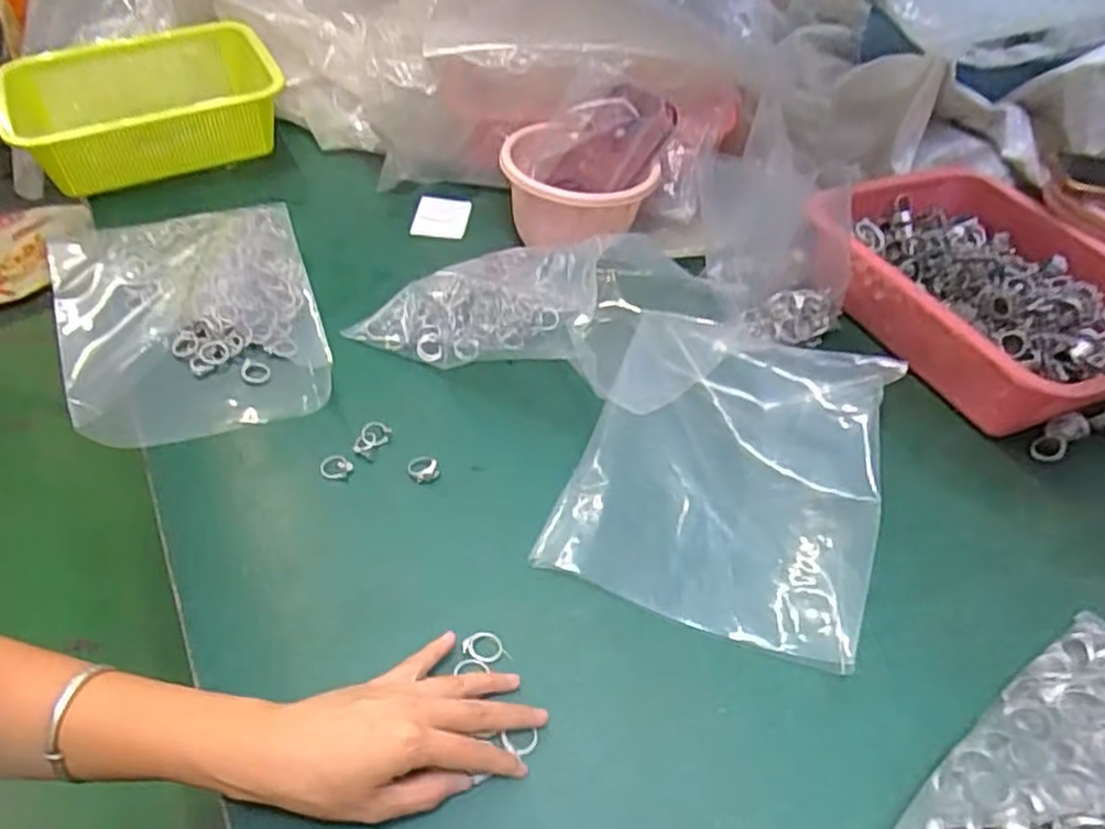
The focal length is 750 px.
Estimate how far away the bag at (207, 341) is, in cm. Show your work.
Edge pixels: (58, 348), (319, 309)
Physical size: about 22.8 cm
Size in the image = sqrt((319 - 58)^2 + (348 - 309)^2) = 264 px
Depth = focal length * physical size / size in the image = 750 * 22.8 / 264 = 64.8 cm
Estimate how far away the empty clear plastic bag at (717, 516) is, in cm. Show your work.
Edge pixels: (535, 541), (859, 640)
Physical size: about 24.5 cm
Size in the image = sqrt((859 - 535)^2 + (640 - 541)^2) = 339 px
Depth = focal length * physical size / size in the image = 750 * 24.5 / 339 = 54.2 cm
